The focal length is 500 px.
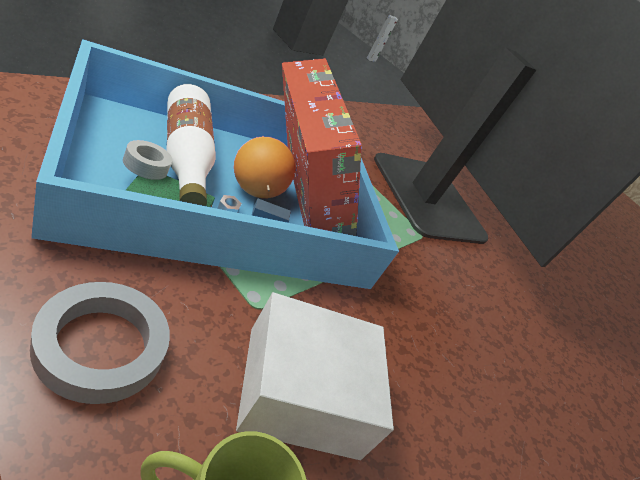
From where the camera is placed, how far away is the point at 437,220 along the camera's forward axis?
33.65 inches

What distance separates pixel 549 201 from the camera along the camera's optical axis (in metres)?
0.696

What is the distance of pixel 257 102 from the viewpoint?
760 millimetres

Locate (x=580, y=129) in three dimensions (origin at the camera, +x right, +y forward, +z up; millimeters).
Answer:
(347, 665, 147)

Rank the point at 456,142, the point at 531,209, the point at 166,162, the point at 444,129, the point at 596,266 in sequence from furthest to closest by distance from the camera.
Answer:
the point at 596,266 > the point at 444,129 > the point at 456,142 > the point at 531,209 > the point at 166,162

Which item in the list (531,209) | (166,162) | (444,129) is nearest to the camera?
(166,162)

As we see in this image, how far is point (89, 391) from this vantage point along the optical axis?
402 millimetres

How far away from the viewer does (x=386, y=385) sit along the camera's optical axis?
47.5 cm

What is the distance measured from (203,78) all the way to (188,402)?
471mm

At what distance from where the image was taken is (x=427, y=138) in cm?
112.8

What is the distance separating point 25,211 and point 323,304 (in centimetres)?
34.3

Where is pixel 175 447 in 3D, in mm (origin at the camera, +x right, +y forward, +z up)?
(-121, 418, -174)

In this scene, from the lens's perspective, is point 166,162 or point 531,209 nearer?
point 166,162

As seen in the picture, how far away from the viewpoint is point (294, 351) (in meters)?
0.458

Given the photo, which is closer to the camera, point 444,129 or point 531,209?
point 531,209

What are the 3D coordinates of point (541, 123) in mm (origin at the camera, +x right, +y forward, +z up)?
(319, 718, 168)

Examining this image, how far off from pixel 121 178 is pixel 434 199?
521mm

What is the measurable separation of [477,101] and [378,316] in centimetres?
39.4

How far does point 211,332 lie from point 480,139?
21.09 inches

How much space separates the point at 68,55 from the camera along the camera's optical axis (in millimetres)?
2161

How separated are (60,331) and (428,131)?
0.924m

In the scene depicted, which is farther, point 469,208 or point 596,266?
point 596,266

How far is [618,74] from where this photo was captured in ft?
2.055
